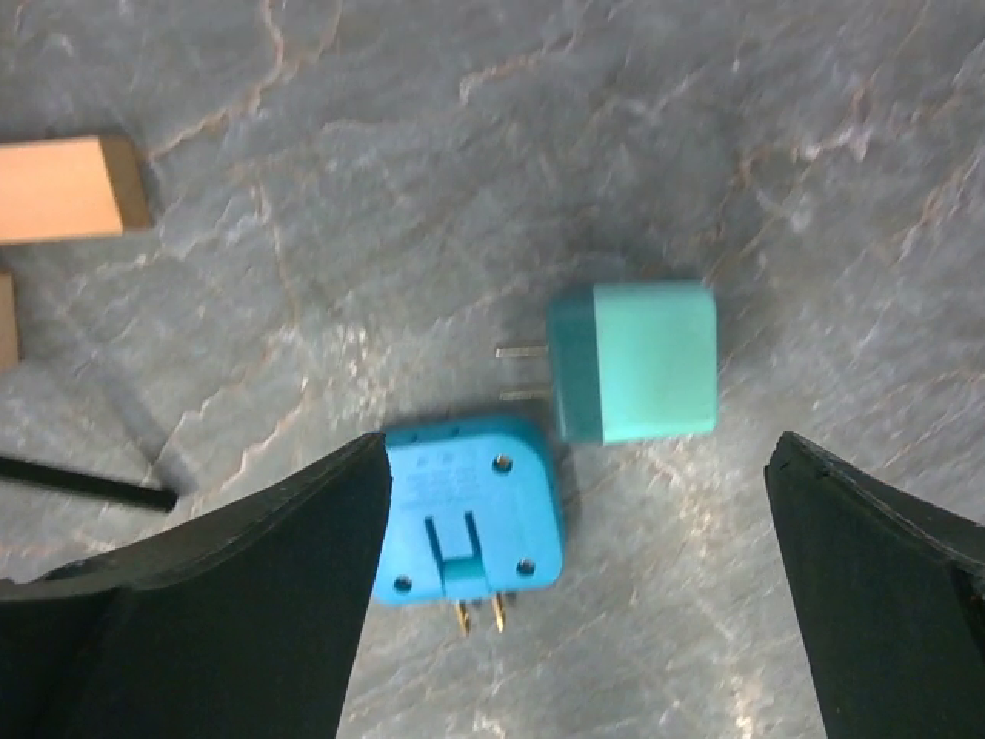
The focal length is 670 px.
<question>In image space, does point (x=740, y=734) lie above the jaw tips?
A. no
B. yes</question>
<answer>A.</answer>
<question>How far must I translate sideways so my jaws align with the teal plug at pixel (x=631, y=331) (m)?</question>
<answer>0.014 m to the right</answer>
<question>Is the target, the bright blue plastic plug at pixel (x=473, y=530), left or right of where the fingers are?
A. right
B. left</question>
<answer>B.</answer>
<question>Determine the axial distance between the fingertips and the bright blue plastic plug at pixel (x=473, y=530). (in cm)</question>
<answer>1.1 cm</answer>
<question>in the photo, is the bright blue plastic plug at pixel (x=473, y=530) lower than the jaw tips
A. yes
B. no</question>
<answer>A.</answer>
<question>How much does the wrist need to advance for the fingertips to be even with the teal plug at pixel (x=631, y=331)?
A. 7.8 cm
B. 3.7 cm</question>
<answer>B.</answer>
